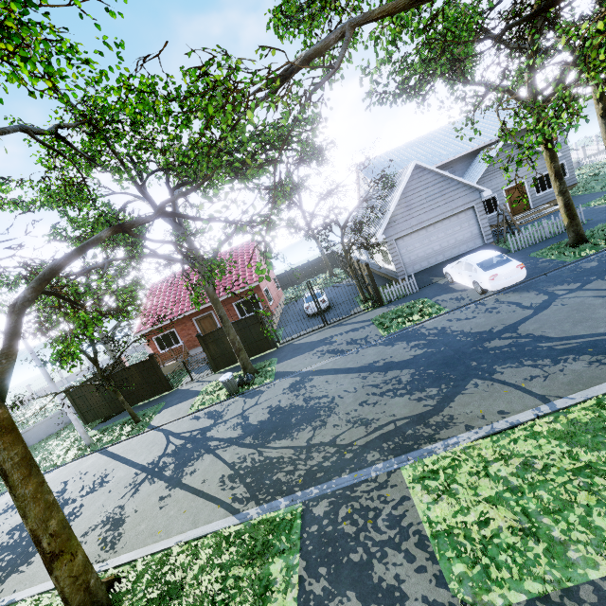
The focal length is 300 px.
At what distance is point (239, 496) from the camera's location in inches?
305

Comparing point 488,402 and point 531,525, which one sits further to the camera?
point 488,402

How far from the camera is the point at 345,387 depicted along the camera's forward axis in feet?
35.0

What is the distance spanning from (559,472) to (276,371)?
11208mm

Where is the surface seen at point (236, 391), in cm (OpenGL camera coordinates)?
(-315, -417, -1428)

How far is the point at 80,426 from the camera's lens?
15.3m

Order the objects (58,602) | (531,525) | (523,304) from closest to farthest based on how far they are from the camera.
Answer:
(531,525), (58,602), (523,304)

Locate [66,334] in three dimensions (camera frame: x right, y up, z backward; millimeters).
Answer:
(-7109, -954, -9117)

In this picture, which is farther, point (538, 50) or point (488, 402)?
point (538, 50)

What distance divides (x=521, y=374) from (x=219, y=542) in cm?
815

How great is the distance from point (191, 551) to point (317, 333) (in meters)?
11.9

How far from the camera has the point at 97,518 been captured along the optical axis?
9414mm

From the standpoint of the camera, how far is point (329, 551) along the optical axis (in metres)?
5.38

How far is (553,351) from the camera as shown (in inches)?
315

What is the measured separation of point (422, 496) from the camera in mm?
5676

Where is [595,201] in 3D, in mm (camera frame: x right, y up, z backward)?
(18257, 6362, -18938)

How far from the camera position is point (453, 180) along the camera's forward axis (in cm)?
1769

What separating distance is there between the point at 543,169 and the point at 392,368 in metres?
22.1

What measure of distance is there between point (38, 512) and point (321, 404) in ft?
23.7

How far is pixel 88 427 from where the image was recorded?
1878 centimetres

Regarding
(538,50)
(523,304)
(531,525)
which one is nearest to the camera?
(531,525)

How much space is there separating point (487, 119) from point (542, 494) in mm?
31460

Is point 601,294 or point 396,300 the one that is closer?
point 601,294
